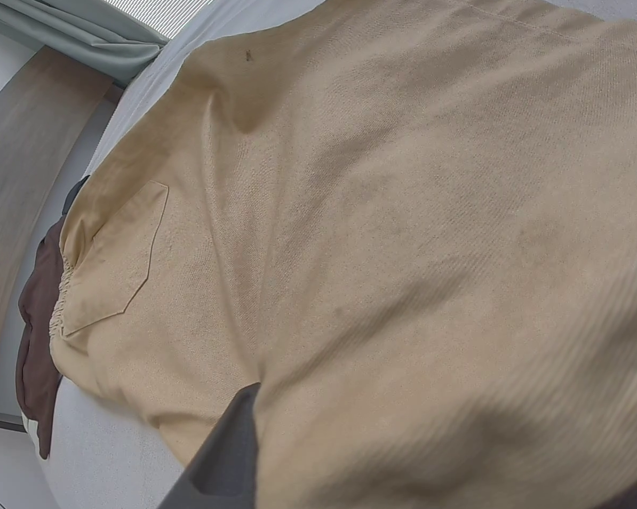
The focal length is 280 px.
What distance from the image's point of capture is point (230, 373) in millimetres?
104

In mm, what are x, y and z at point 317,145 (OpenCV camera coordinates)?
(0, -57, 139)

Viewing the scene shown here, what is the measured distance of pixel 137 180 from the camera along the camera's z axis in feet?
0.675

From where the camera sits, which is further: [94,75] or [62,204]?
[94,75]

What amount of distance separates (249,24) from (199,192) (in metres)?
0.283

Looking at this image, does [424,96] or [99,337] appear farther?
[99,337]

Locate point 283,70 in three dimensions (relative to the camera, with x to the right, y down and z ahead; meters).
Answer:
(-0.020, -0.124, 0.163)

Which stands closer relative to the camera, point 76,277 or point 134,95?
point 76,277

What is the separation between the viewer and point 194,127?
17.5 centimetres

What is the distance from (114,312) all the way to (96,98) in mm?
1302

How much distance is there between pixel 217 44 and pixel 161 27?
4.023 feet

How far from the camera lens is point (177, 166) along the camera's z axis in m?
0.190

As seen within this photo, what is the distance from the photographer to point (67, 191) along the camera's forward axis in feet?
2.373

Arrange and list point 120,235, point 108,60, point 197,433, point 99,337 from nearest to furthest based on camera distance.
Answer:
point 197,433
point 99,337
point 120,235
point 108,60

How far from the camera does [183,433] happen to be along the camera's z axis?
0.092m

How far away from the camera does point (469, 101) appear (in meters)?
0.090

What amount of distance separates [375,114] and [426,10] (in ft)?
0.233

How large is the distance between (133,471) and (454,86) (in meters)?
0.279

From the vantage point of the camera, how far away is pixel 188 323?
0.120m

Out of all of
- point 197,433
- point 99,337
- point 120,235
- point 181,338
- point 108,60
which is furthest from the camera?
point 108,60

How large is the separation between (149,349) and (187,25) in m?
1.155

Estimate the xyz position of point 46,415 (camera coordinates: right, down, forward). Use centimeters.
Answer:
(-39.6, 25.6, 25.6)

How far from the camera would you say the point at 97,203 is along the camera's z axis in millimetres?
216
